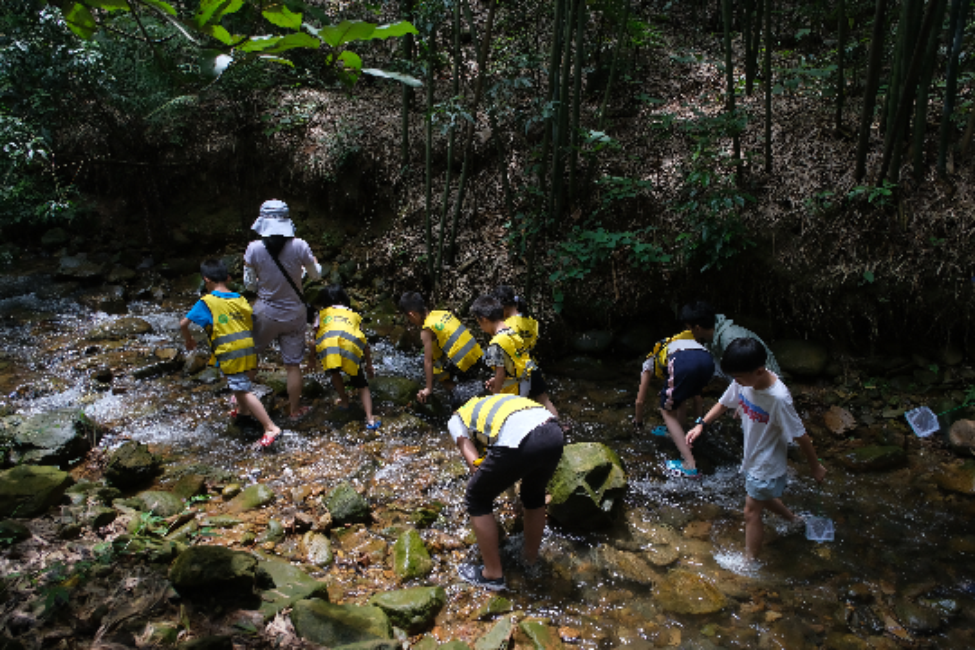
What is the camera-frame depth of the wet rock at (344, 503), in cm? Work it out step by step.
Edge pixels: (344, 481), (364, 522)
Physical span parallel to the image plane: about 29.5 cm
Span in the image = sqrt((364 - 344)^2 + (522 - 481)^2) = 46 px
Focal length: about 540 px
Distance = focal length * physical span / span in the image = 540 * 29.5 / 46 = 346.3 cm
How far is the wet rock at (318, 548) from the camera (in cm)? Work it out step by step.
Edge pixels: (317, 532), (317, 566)
Physical span parallel to the image plane: about 20.2 cm
Span in the image = 566 - 532 = 34 px
Distance = focal length * physical span / span in the image = 540 * 20.2 / 34 = 320.8 cm
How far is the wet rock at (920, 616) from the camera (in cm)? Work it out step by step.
Edge pixels: (894, 609), (940, 626)
Physical span parallel to the image plane: about 26.7 cm
Span in the image = sqrt((940 - 894)^2 + (626 - 609)^2) = 49 px
Distance = focal length * physical span / span in the image = 540 * 26.7 / 49 = 294.2 cm
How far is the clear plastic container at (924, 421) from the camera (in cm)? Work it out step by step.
Edge pixels: (915, 408), (930, 436)
Physical span parallel to the image plane: about 27.1 cm
Span in the image = sqrt((930 - 915)^2 + (436 - 408)^2) = 32 px
Distance = focal length * physical span / span in the image = 540 * 27.1 / 32 = 457.3 cm
